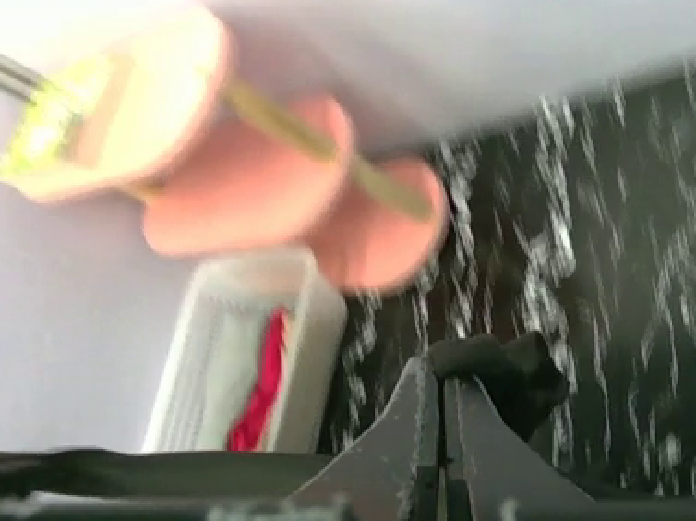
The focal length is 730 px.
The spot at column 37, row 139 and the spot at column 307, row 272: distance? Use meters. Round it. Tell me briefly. Best guess: 0.34 m.
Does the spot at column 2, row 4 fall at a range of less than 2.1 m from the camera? Yes.
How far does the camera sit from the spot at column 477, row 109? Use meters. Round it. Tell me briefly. Roughly 0.89 m from the viewpoint.
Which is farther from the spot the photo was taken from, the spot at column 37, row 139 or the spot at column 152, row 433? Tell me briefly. The spot at column 152, row 433.
